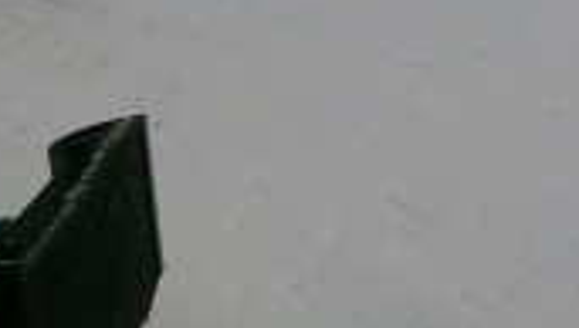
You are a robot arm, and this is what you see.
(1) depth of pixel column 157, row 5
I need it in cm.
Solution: approximately 30.5 centimeters
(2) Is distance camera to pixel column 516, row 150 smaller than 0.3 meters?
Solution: yes
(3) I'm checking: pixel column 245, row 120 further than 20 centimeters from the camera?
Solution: yes
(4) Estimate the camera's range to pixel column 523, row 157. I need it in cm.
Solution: approximately 23.8 centimeters
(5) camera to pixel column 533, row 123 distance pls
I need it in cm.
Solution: approximately 25.0 centimeters
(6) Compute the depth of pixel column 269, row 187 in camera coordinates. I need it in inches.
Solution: approximately 9.0 inches
